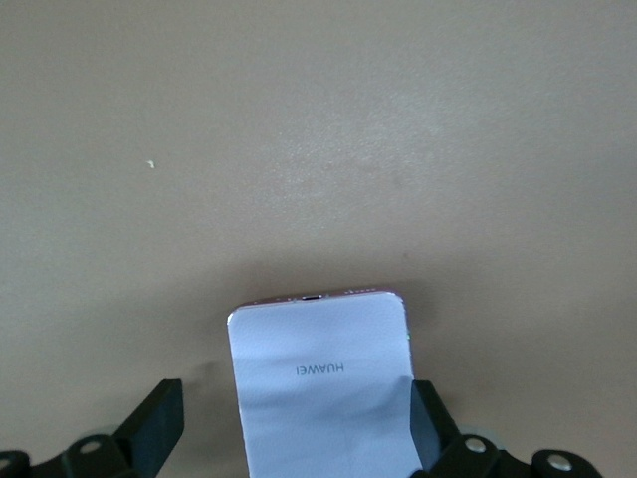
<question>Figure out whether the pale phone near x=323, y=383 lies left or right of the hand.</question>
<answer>right</answer>
